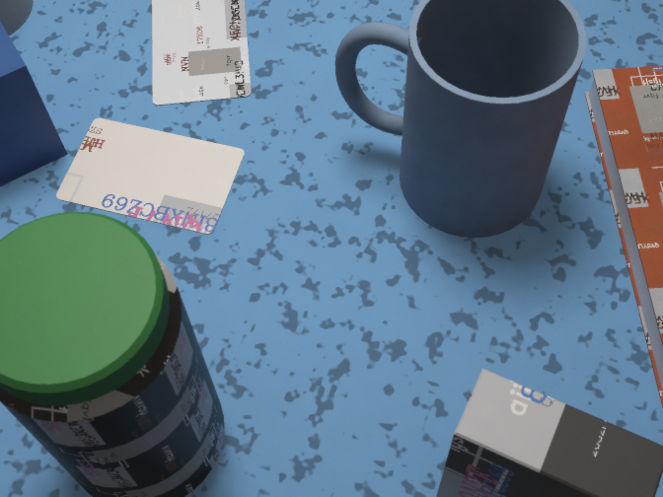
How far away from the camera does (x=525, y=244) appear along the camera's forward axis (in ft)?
1.492

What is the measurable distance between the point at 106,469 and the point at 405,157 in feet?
0.662

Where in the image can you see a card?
(152, 176)

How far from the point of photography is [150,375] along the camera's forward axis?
295mm

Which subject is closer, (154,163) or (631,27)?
(154,163)

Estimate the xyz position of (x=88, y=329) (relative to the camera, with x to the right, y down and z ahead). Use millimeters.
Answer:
(-75, 25, 283)

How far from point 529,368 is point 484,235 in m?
0.071

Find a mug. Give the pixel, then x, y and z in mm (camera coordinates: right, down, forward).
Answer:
[464,134], at (56, -48, 388)

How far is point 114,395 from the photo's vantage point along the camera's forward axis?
0.954ft

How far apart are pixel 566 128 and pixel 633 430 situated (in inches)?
6.51

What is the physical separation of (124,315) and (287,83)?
0.253m

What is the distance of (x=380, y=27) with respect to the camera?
1.330 ft

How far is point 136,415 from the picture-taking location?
0.997 feet

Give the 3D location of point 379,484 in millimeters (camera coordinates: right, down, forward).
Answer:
(21, 102, 398)

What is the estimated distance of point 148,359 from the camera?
0.956ft

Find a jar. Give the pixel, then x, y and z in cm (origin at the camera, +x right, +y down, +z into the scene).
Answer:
(95, 355), at (-7.1, 3.2, 27.9)

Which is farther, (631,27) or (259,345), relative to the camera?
(631,27)

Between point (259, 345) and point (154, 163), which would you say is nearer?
point (259, 345)

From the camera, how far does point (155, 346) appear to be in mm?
292

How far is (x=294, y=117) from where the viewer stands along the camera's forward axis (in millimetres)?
497
